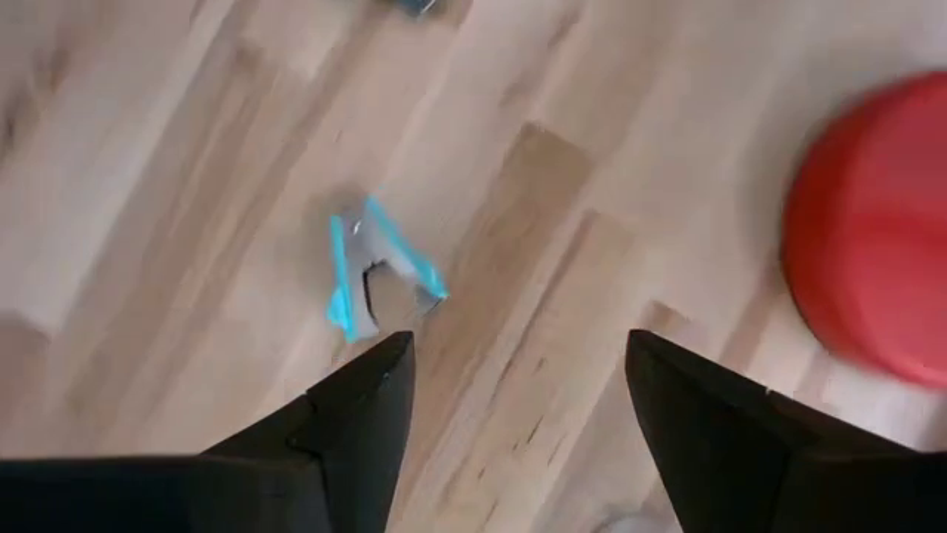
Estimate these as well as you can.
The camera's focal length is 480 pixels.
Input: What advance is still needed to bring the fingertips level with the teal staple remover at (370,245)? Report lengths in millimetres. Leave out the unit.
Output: 98
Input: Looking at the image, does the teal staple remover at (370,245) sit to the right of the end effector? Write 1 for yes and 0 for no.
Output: 0
